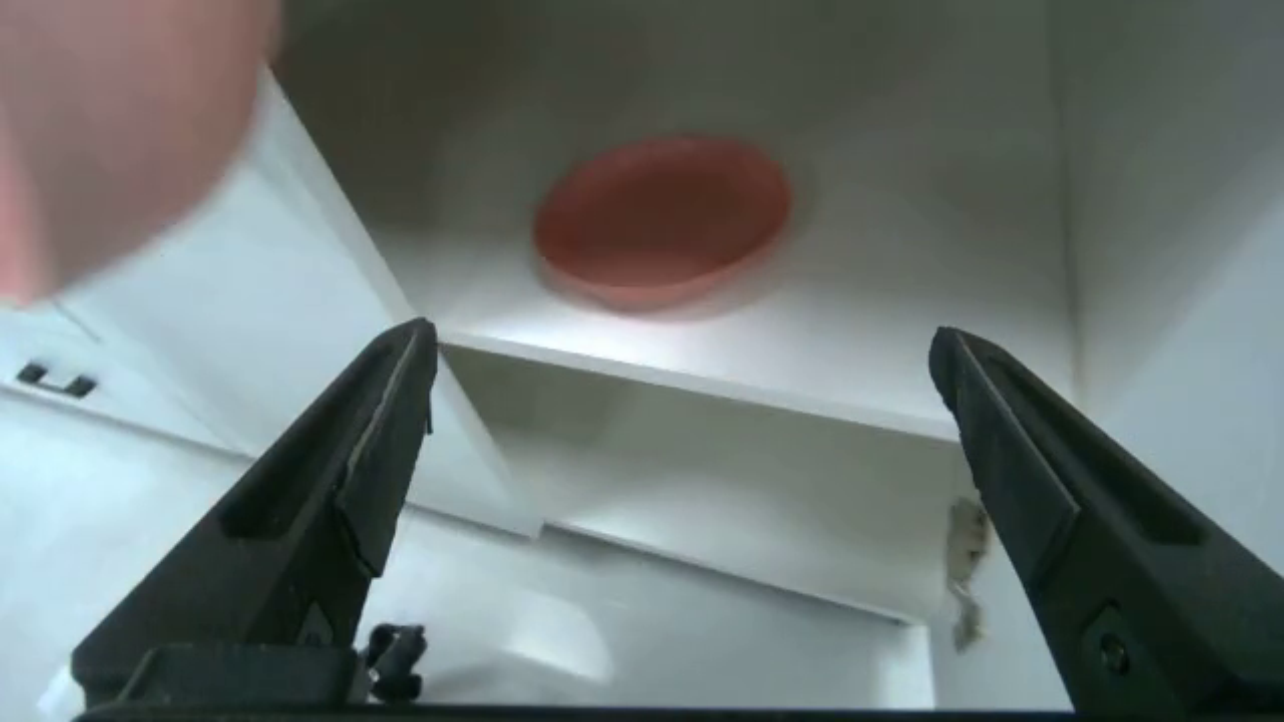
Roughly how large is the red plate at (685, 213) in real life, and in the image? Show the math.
Actual size ≈ 16.7 cm
Edges: (544, 261), (787, 180)
Size in pixels = sqrt((787 - 544)^2 + (261 - 180)^2) = 256 px
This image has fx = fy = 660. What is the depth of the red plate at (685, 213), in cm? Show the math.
Distance = focal length * actual size / size in pixels = 660 * 16.7 / 256 = 43.1 cm
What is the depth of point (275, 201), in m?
0.313
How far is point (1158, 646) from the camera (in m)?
0.067
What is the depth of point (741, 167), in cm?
44.8
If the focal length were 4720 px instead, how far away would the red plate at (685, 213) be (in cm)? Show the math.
Distance = focal length * actual size / size in pixels = 4720 * 16.7 / 256 = 307.9 cm
